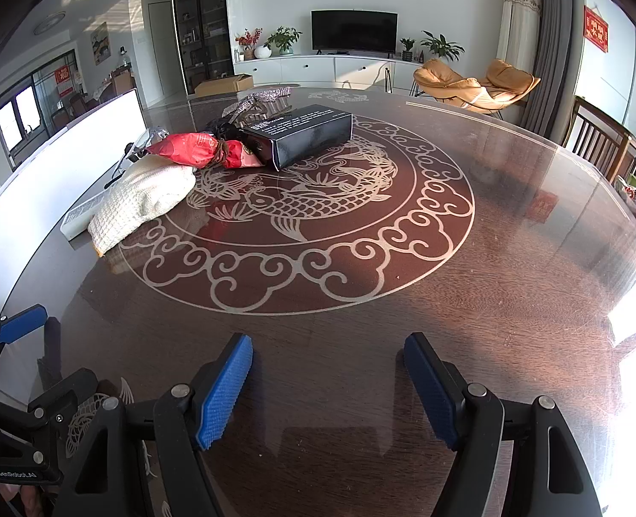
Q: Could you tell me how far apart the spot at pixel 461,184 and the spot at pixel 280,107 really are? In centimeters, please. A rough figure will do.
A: They're about 21 cm apart.
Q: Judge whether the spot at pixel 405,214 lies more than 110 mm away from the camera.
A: Yes
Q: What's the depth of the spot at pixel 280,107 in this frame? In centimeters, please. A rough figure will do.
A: Approximately 26 cm.
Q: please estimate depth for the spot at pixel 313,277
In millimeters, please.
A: Around 148 mm.
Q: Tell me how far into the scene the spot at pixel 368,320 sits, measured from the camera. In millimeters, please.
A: Estimated at 129 mm.
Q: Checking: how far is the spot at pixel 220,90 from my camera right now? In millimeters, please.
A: Somewhere near 2261 mm.
